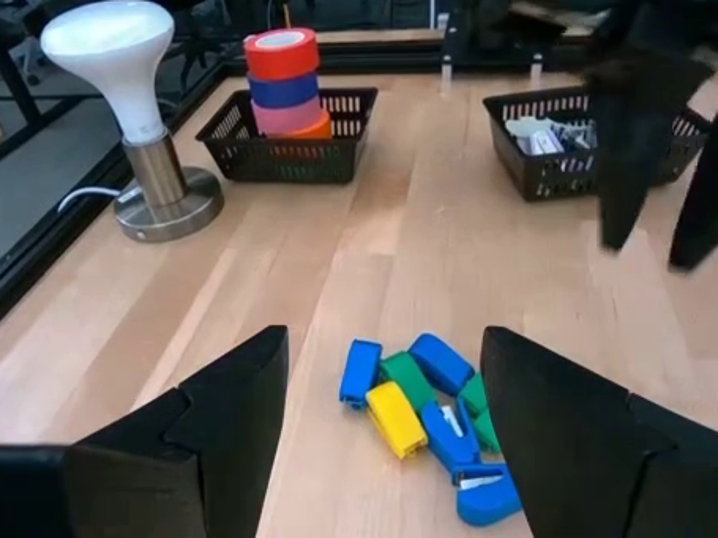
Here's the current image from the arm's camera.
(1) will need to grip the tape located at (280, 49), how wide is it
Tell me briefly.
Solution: Maybe 5.9 cm.
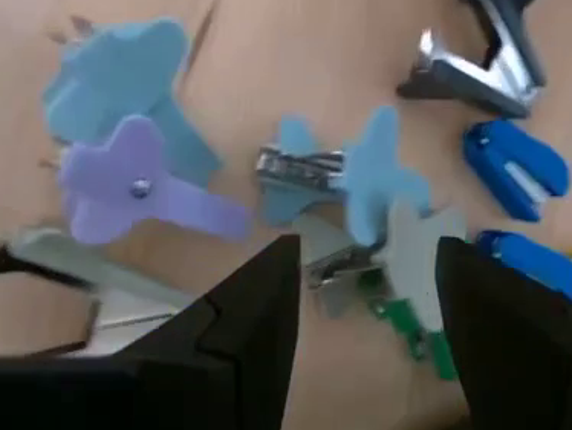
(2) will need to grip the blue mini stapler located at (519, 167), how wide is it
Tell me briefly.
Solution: Maybe 2.3 cm.
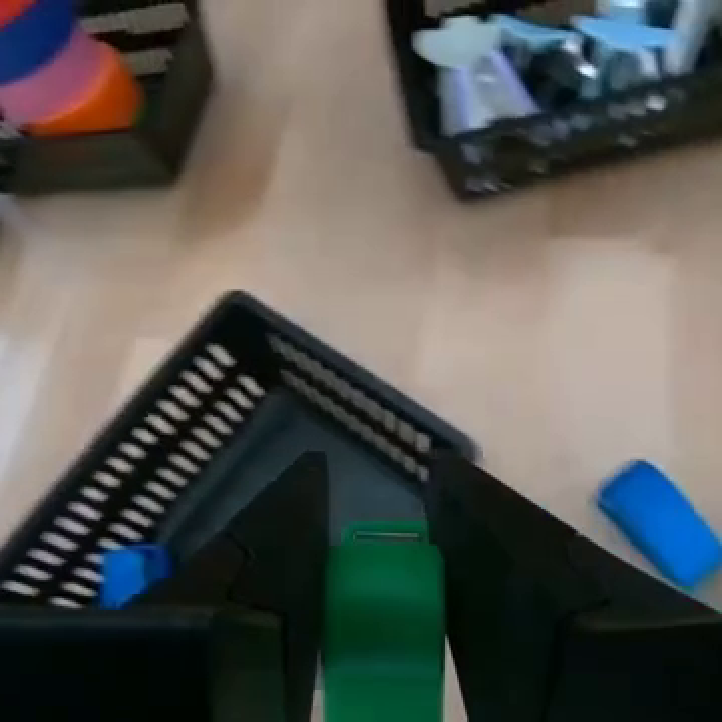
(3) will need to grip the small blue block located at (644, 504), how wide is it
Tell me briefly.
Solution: Maybe 2.0 cm.
